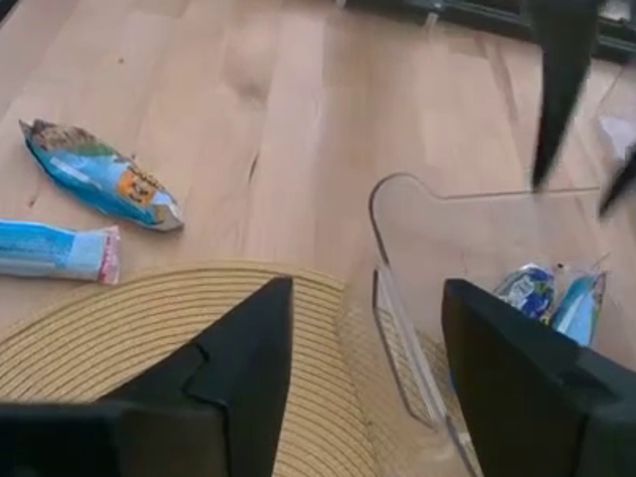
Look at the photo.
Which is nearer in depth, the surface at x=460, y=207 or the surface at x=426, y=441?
surface at x=426, y=441

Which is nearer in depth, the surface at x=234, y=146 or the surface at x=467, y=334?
surface at x=467, y=334

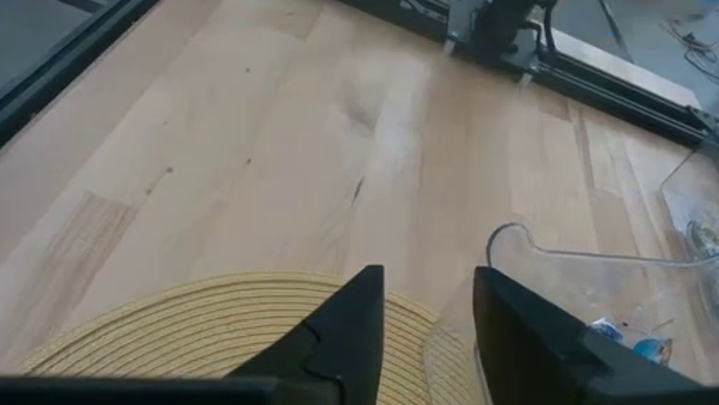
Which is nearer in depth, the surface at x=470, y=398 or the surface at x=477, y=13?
surface at x=470, y=398

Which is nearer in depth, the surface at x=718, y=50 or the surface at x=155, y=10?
surface at x=155, y=10

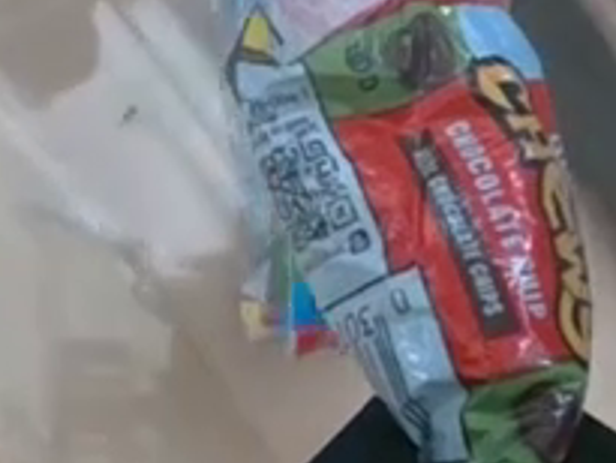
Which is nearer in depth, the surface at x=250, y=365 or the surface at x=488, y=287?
surface at x=488, y=287

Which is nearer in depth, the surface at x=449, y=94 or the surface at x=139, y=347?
surface at x=449, y=94

